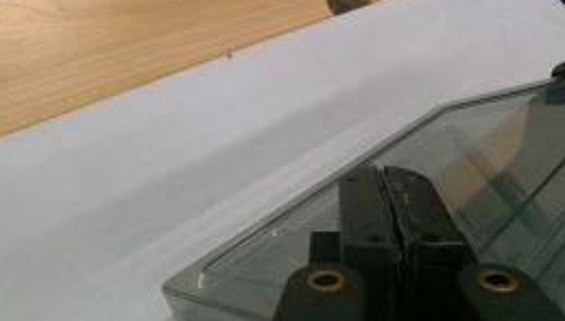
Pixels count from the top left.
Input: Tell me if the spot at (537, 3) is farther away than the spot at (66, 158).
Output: Yep.
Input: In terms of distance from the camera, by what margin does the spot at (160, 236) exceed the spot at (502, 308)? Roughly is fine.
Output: by 18 cm
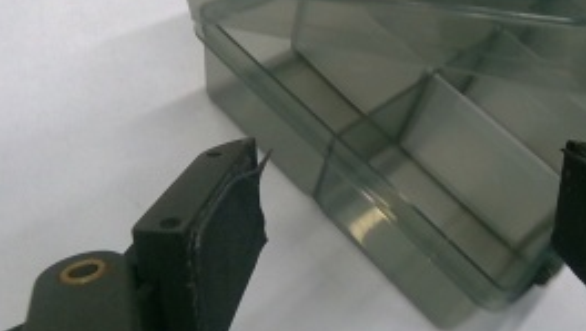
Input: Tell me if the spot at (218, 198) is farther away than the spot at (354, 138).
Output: Nope.
